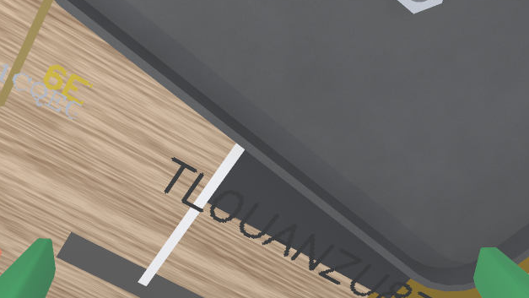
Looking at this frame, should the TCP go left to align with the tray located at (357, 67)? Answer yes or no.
No.

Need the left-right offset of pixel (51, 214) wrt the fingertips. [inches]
Left 3.9 in.

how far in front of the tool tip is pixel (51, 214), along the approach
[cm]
About 13.3 cm.

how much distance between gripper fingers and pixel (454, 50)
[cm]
About 15.1 cm.

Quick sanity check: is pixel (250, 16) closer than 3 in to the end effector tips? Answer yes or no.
No.

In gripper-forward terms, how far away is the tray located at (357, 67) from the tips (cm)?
About 12.3 cm.

